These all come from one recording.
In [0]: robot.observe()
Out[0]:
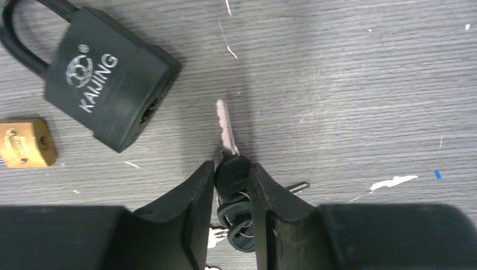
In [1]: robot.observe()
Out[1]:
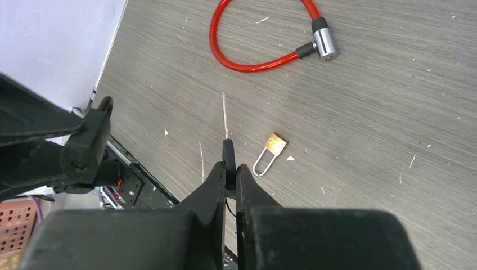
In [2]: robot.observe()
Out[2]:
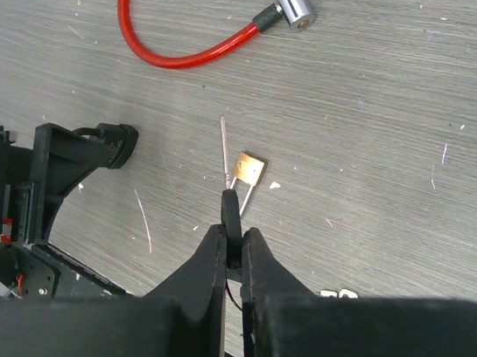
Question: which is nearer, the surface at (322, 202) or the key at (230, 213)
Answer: The key at (230, 213).

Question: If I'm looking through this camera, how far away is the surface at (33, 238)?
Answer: 11.7 inches.

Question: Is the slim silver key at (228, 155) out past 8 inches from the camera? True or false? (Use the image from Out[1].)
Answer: False.

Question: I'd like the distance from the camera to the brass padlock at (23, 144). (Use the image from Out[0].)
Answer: 5.6 inches.

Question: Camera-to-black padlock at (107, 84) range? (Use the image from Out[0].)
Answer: 4.4 inches.

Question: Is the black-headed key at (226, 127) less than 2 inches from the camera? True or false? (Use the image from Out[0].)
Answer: False.

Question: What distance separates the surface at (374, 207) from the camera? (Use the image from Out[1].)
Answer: 12.2 inches.

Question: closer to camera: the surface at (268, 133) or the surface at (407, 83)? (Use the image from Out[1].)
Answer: The surface at (407, 83).

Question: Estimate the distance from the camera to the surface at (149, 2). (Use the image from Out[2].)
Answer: 17.8 inches.

